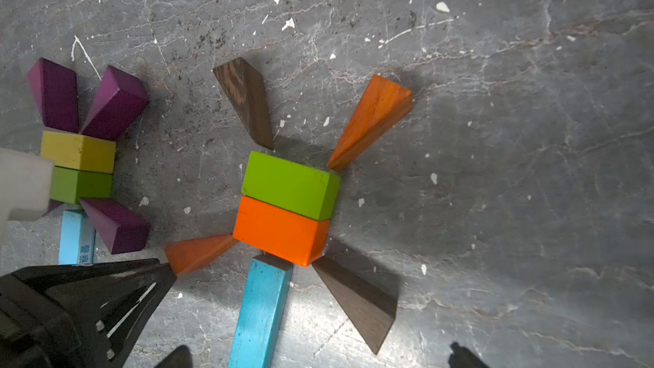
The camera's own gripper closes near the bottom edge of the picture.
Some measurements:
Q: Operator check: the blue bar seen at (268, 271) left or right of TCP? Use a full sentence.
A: With respect to the fingers, the blue bar seen at (268, 271) is located on the left.
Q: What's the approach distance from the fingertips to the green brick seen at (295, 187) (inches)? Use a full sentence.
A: The along-axis distance from the fingertips to the green brick seen at (295, 187) works out to 3.9in.
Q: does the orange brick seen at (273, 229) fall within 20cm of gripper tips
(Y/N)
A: Y
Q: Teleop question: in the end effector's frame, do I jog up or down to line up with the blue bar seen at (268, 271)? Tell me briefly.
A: You'd move down.
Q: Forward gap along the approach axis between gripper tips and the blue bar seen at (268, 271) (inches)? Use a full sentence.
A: The gripper's remaining advance to be level with the blue bar seen at (268, 271) is 3.7in.
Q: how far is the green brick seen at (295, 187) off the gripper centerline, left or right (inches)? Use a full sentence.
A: To line the gripper up with the green brick seen at (295, 187), it needs to move 0.8in left.
